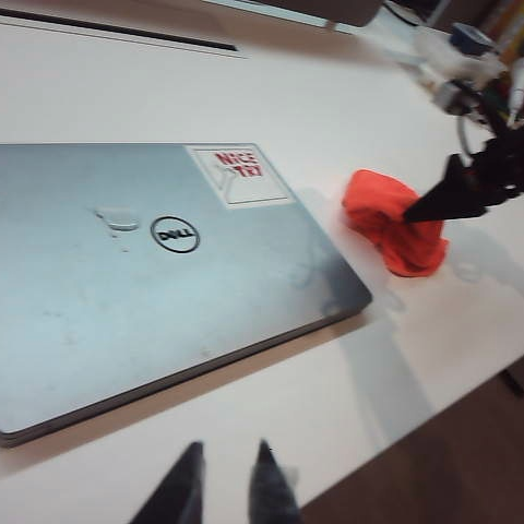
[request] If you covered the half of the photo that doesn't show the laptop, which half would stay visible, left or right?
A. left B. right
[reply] A. left
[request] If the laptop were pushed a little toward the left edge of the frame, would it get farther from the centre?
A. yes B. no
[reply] A. yes
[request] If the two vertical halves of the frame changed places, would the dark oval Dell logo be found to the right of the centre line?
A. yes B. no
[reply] A. yes
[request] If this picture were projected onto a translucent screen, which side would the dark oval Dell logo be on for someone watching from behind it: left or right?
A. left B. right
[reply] B. right
